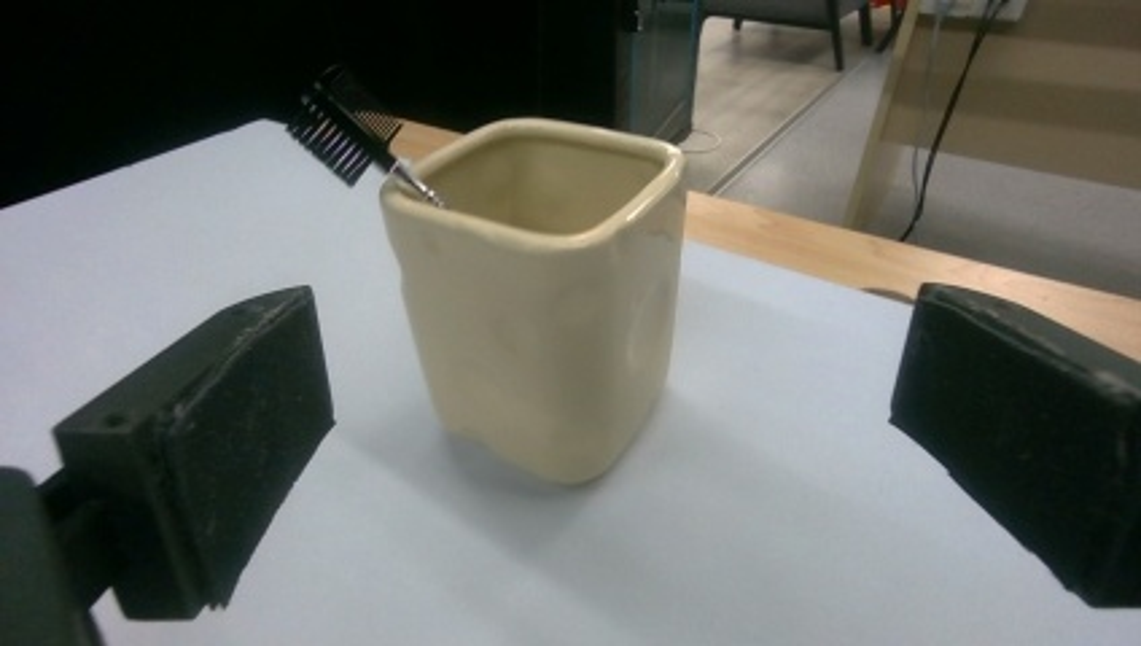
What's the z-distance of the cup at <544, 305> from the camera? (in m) Maybe 0.164m.
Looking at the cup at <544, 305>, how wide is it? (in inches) I'd estimate 3.8in.
